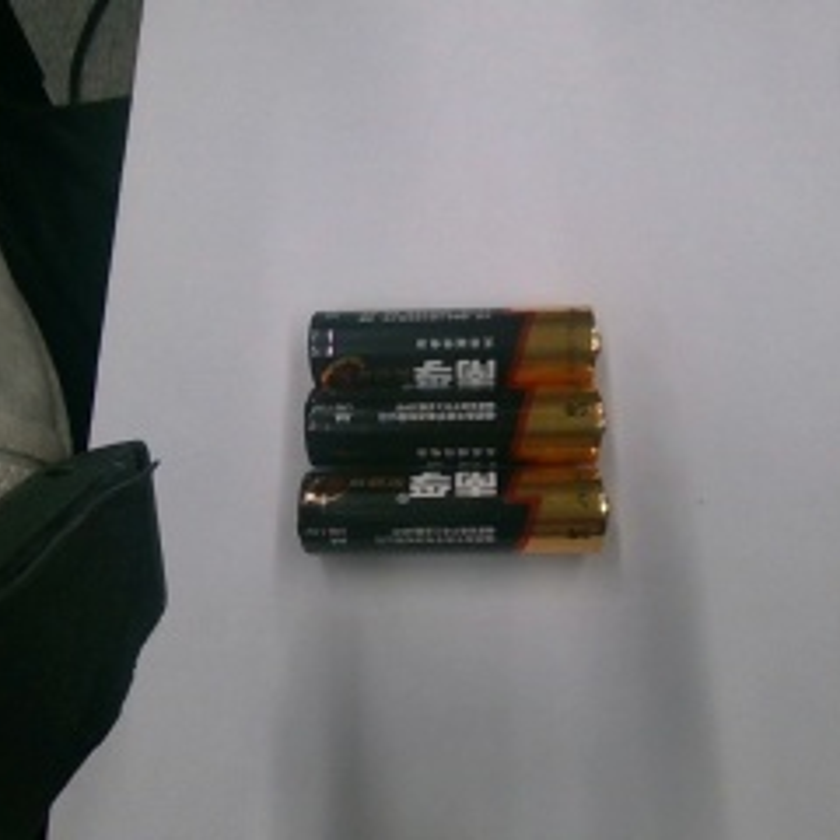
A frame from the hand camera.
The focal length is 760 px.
What width must the gripper clear to close on the battery @ (393, 348)? -> Best guess: 1.3 centimetres.
The length of the battery @ (393, 348) is what? -> About 4.8 centimetres, I think.
